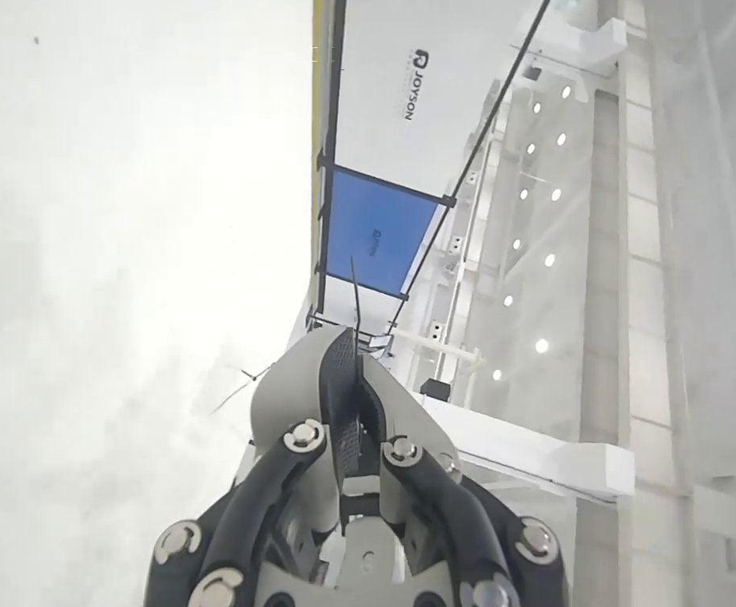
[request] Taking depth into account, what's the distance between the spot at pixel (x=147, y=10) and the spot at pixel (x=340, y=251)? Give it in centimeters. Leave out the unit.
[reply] 313.8
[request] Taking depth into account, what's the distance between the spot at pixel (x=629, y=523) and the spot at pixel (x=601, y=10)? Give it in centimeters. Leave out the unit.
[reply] 614.5
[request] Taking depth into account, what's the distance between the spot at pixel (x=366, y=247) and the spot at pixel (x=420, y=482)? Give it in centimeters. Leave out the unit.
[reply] 316.6
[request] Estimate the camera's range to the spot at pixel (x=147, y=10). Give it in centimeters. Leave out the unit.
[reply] 18.8
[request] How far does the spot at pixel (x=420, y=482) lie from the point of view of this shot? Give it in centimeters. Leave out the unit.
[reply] 7.9
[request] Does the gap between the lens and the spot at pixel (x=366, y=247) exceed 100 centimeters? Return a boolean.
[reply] true
